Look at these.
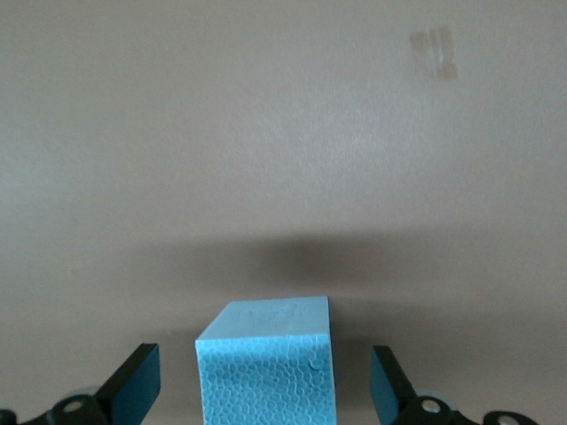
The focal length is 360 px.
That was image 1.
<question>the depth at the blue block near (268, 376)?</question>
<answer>The distance from the camera to the blue block near (268, 376) comes out to 148 mm.</answer>
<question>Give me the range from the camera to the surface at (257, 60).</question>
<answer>Looking through the camera, the surface at (257, 60) is about 202 mm away.</answer>
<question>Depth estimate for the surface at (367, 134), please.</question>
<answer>The surface at (367, 134) lies at roughly 199 mm from the camera.</answer>
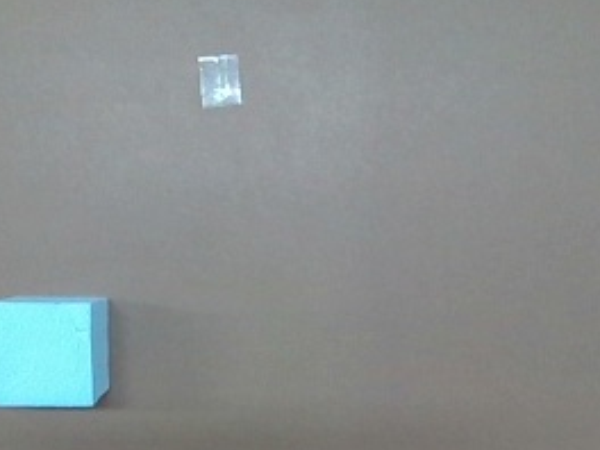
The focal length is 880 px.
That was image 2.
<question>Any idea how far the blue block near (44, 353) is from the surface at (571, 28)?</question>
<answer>Straight-line distance, the blue block near (44, 353) to the surface at (571, 28): 365 mm.</answer>
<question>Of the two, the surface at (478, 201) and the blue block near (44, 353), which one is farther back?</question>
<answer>Looking at the surface at (478, 201) and the blue block near (44, 353), the one further back is the surface at (478, 201).</answer>
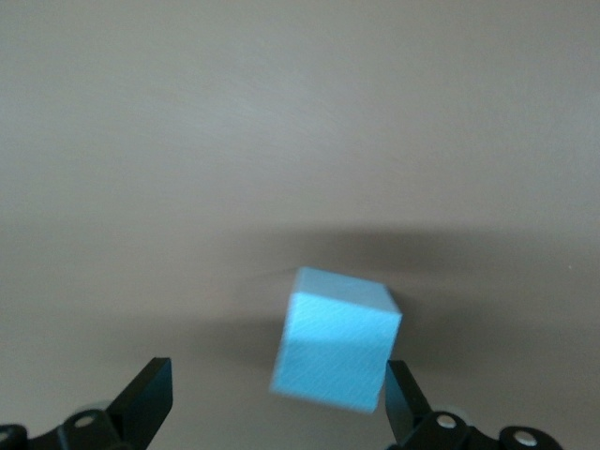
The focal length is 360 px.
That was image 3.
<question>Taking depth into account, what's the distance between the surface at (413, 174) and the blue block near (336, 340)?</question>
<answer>The surface at (413, 174) and the blue block near (336, 340) are 121 mm apart.</answer>
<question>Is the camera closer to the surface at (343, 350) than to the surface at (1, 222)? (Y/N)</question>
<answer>Y</answer>
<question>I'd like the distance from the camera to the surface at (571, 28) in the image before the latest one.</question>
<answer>The z-distance from the camera to the surface at (571, 28) in the image before the latest one is 561 mm.</answer>
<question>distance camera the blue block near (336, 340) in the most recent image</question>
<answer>Measured from the camera, the blue block near (336, 340) in the most recent image is 185 mm away.</answer>
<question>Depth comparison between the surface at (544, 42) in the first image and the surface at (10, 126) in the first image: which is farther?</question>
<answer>Of the pair the surface at (544, 42) in the first image and the surface at (10, 126) in the first image, the one farther out is the surface at (10, 126) in the first image.</answer>
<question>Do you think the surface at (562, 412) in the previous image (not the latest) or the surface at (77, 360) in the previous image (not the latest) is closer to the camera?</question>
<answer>Between the surface at (562, 412) in the previous image (not the latest) and the surface at (77, 360) in the previous image (not the latest), the one that comes first in depth is the surface at (77, 360) in the previous image (not the latest).</answer>
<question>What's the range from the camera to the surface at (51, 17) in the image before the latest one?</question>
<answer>The surface at (51, 17) in the image before the latest one is at a depth of 542 mm.</answer>
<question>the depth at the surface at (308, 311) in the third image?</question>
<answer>Along the camera's viewing axis, the surface at (308, 311) in the third image is 184 mm out.</answer>
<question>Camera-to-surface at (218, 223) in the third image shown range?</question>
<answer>The depth at the surface at (218, 223) in the third image shown is 251 mm.</answer>
